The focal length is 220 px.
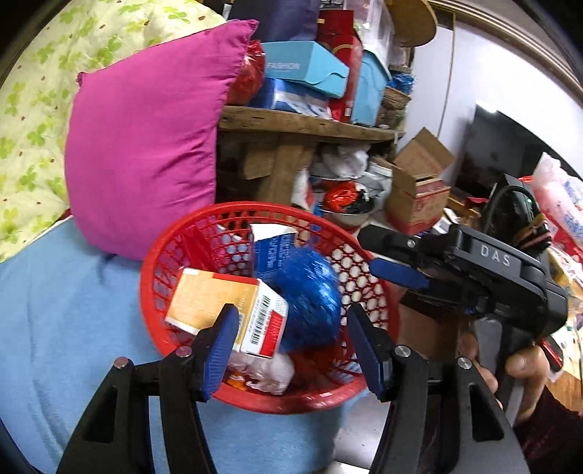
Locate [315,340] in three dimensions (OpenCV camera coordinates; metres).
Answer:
(0.023, 0.084, 0.196)

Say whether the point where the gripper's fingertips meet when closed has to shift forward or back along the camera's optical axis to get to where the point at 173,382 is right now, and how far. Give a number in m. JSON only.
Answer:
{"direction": "back", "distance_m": 0.074}

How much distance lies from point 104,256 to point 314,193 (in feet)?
3.656

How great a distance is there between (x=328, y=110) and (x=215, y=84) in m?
0.506

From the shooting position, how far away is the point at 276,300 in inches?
6.22

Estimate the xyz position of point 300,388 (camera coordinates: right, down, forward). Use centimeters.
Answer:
(1.0, 13.9, 19.5)

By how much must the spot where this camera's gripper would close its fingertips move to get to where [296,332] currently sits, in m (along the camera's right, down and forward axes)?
(0.005, 0.040, 0.063)

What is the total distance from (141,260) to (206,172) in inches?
7.32

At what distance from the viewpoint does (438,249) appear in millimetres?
112

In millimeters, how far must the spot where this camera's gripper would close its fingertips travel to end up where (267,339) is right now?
32

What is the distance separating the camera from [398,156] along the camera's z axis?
1.626 m

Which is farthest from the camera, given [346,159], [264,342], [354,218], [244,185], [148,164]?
[354,218]

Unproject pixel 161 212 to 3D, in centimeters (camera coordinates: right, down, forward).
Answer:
(-16.2, -4.7, 24.6)

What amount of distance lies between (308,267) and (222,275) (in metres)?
0.093

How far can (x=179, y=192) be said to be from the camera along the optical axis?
0.245 meters

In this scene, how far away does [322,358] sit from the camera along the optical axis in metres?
0.213

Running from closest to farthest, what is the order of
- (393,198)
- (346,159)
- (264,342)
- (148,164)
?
(264,342) → (148,164) → (346,159) → (393,198)

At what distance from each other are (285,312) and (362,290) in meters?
0.119

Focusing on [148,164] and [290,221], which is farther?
[290,221]

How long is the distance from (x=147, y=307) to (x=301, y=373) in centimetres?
15.9

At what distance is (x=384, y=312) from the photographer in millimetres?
204

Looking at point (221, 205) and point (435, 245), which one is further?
point (221, 205)

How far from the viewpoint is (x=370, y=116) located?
90.9 centimetres

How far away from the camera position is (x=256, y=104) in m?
0.437

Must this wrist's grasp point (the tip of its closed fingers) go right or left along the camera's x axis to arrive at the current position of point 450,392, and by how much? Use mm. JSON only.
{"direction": "right", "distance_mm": 56}

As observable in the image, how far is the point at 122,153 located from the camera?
0.205 metres
